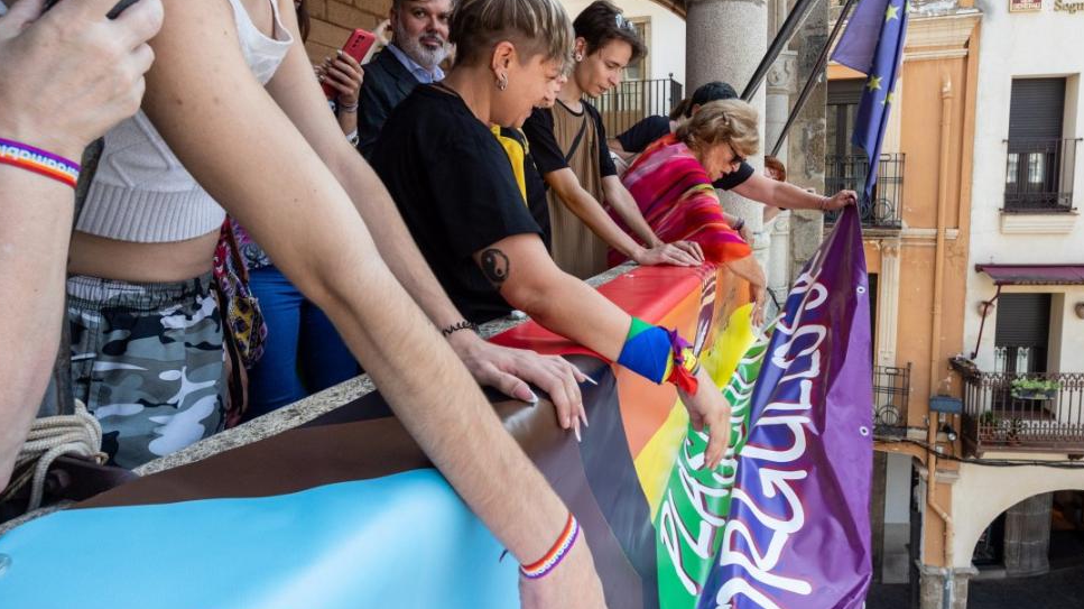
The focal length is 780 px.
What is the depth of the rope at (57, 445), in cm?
81.9
